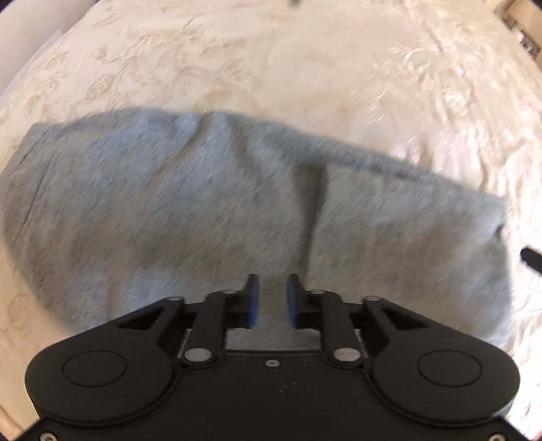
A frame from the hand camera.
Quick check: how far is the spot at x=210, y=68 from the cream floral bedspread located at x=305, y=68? Going straight from the spot at x=210, y=68 to the cream floral bedspread located at x=305, y=68 covers 11.7 cm.
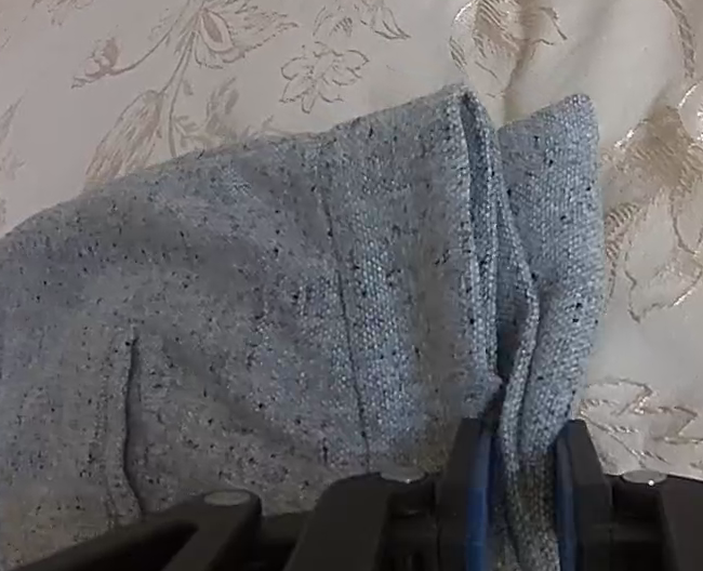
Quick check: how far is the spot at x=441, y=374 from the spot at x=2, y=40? Going straight from the spot at x=441, y=374 to the spot at x=2, y=40 covers 56.4 cm.
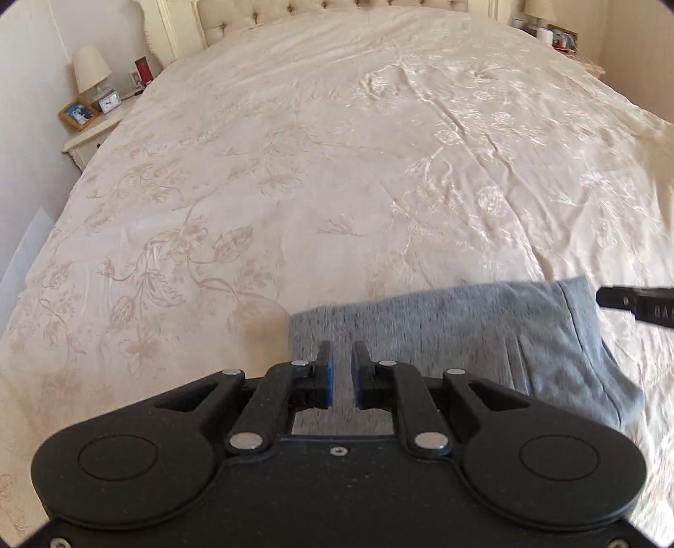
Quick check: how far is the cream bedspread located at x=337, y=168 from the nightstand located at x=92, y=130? Going straight from the cream bedspread located at x=337, y=168 to the nightstand located at x=92, y=130 covers 143.4 cm.
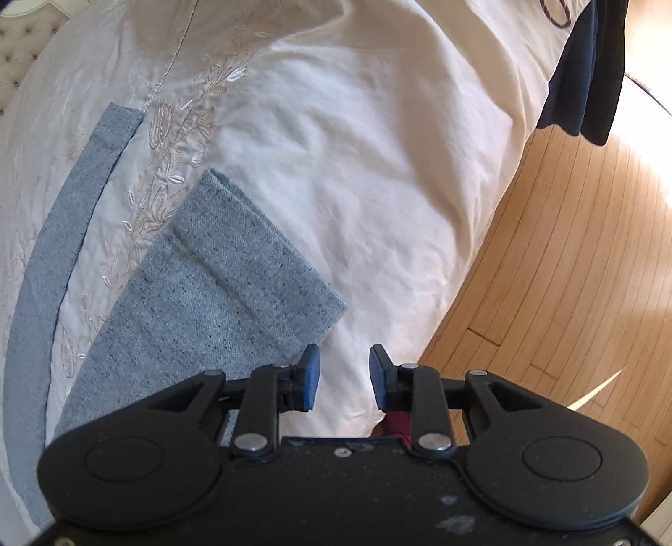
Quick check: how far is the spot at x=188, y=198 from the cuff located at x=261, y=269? Going straight from the spot at x=188, y=198 to the cuff located at x=261, y=269 covers 8.0 cm.
